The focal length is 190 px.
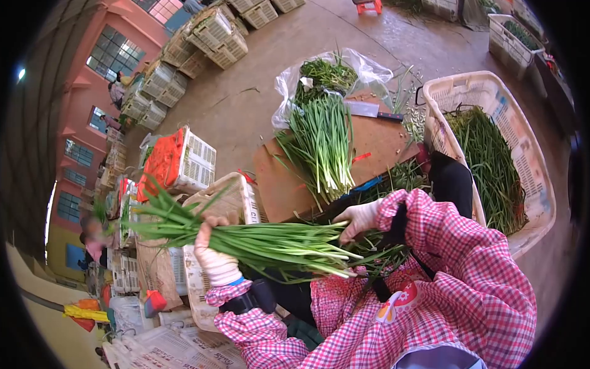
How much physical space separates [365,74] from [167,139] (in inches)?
56.32

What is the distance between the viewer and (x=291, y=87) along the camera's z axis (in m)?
0.988

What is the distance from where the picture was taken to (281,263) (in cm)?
34.3

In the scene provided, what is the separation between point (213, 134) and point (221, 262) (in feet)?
5.435

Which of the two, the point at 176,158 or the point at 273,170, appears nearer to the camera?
the point at 273,170

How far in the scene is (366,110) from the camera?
2.200 feet

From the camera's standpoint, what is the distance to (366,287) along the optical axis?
428 mm

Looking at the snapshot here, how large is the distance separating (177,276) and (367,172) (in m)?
1.225

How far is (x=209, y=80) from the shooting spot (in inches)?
88.83

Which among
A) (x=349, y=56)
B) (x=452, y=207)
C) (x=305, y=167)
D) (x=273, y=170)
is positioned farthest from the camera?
(x=349, y=56)

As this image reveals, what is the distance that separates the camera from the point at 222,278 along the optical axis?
1.032 feet

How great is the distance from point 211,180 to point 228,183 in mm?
630

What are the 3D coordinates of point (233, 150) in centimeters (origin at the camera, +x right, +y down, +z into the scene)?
(-47.9, -26.6, 144.4)

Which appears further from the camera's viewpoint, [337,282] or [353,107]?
[353,107]

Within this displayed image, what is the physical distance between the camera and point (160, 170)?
1112 millimetres

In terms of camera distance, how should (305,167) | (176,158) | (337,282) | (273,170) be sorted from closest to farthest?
(337,282)
(305,167)
(273,170)
(176,158)

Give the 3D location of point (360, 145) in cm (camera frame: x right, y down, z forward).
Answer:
(23.5, -13.9, 65.1)

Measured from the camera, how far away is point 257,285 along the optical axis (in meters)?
0.321

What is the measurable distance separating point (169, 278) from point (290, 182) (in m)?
0.952

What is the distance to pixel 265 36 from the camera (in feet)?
6.496

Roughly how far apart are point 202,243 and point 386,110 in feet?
2.367

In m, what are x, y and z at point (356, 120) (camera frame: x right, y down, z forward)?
(0.237, -0.244, 0.687)

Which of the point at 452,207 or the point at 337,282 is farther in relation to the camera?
the point at 337,282
